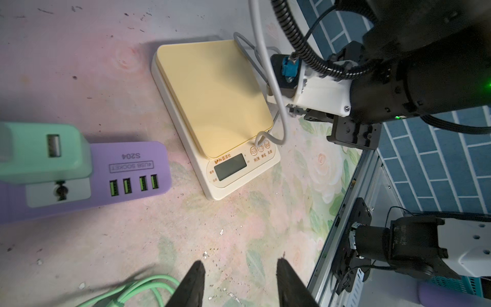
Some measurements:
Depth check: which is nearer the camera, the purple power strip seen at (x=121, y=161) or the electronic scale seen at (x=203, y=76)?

the purple power strip

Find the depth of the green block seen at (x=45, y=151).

93 mm

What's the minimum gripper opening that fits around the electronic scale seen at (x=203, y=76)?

126 mm

